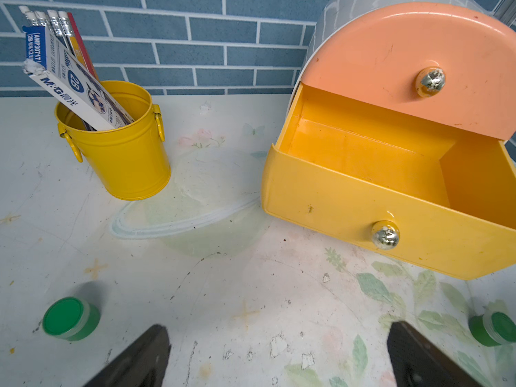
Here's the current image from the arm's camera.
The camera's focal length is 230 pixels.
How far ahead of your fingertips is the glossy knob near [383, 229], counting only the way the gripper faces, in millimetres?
Roughly 93 mm.

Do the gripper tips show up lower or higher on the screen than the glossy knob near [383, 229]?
Lower.

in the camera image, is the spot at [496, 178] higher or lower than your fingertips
Higher.

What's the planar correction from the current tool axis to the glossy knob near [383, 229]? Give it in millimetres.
85 mm right and 20 mm down.

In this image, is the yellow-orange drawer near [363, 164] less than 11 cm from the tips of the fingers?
No.

